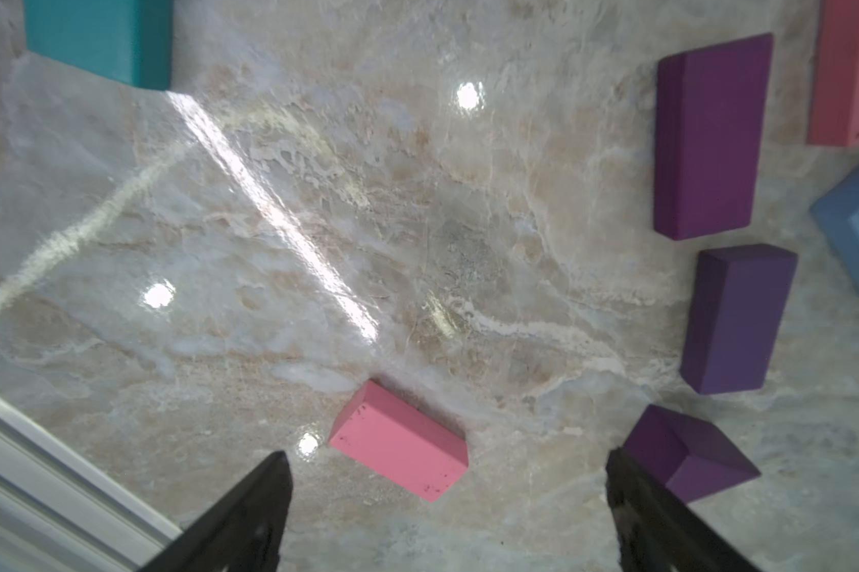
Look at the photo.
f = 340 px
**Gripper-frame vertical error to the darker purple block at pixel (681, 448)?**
Down 49 mm.

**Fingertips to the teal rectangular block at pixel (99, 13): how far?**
157 mm.

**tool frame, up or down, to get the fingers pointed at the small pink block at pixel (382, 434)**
Down.

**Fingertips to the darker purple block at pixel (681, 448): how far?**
123 mm.

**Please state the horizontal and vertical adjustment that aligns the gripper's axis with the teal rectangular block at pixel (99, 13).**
Left 102 mm, up 106 mm.

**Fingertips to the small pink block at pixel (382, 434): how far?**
71 mm.

